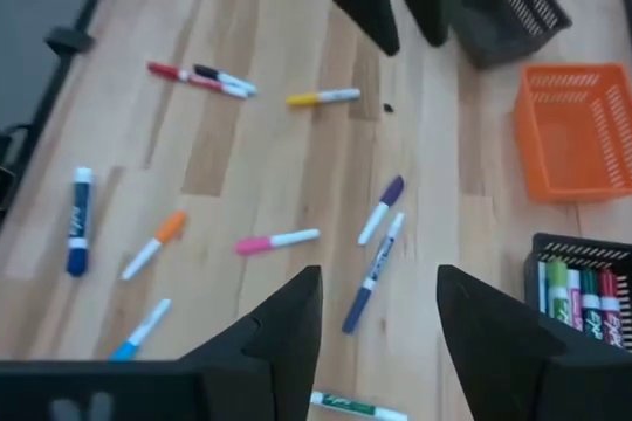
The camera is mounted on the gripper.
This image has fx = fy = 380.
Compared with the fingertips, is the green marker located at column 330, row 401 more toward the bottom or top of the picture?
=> Bottom
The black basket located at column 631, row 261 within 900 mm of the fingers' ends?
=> Yes
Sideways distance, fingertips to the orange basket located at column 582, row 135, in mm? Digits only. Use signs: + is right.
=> 270
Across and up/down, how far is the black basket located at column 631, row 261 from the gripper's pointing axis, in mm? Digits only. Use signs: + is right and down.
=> (263, 114)
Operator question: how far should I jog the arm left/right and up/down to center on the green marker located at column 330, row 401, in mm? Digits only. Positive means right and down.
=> (-22, 227)
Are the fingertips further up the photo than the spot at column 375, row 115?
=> No
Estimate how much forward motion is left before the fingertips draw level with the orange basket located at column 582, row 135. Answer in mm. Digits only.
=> 353
